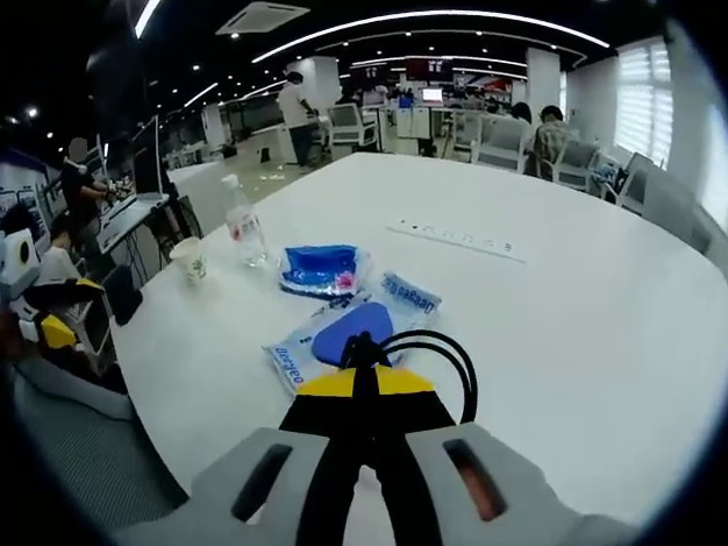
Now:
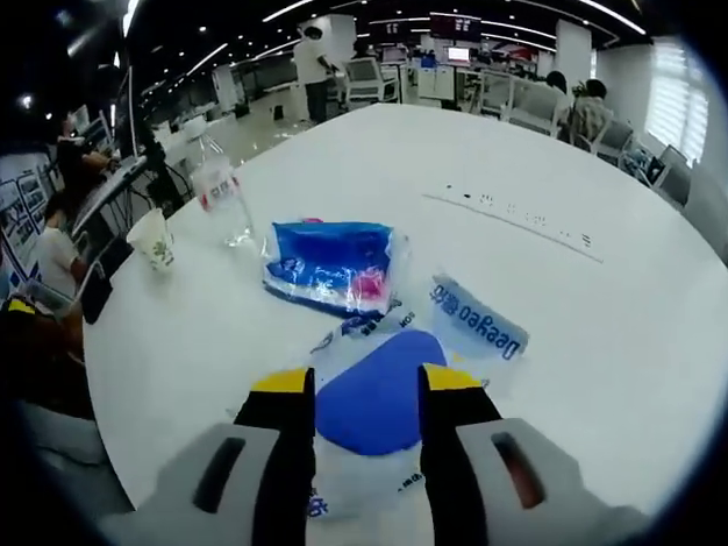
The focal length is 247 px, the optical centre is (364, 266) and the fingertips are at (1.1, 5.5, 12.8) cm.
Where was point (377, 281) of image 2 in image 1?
[350, 278]
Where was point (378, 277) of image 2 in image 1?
[351, 276]
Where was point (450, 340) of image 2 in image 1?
[393, 307]
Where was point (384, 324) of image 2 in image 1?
[354, 300]
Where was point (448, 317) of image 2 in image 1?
[392, 294]
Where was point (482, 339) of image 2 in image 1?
[411, 304]
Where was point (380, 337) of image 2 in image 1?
[351, 307]
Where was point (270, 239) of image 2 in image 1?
[283, 257]
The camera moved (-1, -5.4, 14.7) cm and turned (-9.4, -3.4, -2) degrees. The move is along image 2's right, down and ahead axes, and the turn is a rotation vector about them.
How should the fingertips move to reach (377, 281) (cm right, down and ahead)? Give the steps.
In image 1: (350, 278)
Lens distortion: small
With the camera's turn undone = (350, 278) rotated by (9.4, 3.4, 2) degrees = (365, 237)
Disparity in y = 237 - 281 = -44 px
Pixels from centre = 237 - 266 = -29 px
Depth = (focal length × move down - pixels from centre × move ahead) / disparity = (247 × (-5.4) - (-29) × 14.7) / (-44) = (-1333.8 - (-426.3)) / (-44) = -907.5 / (-44) = 20.6 cm
Right of the camera = (x - centre x) × depth / focal length = (377 - 364) × 20.6 / 247 = 1.1 cm
Down from the camera = (y - centre y) × depth / focal length = (281 - 266) × 20.6 / 247 = 1.3 cm
Offset = (right, down, depth) - fingertips = (1.1, 1.3, 20.6) - (1.1, 5.5, 12.8) = (0.0, -4.2, 7.8) cm
Would closing now pinch that exact spot? no
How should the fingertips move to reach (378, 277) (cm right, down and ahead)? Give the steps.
In image 1: (351, 276)
Lens distortion: small
With the camera's turn undone = (351, 276) rotated by (9.4, 3.4, 2) degrees = (366, 235)
Disparity in y = 235 - 277 = -42 px
Pixels from centre = 235 - 266 = -31 px
Depth = (focal length × move down - pixels from centre × move ahead) / disparity = (247 × (-5.4) - (-31) × 14.7) / (-42) = (-1333.8 - (-455.7)) / (-42) = -878.1 / (-42) = 20.9 cm
Right of the camera = (x - centre x) × depth / focal length = (378 - 364) × 20.9 / 247 = 1.2 cm
Down from the camera = (y - centre y) × depth / focal length = (277 - 266) × 20.9 / 247 = 0.9 cm
Offset = (right, down, depth) - fingertips = (1.2, 0.9, 20.9) - (1.1, 5.5, 12.8) = (0.1, -4.6, 8.1) cm
Would closing now pinch that exact spot? no
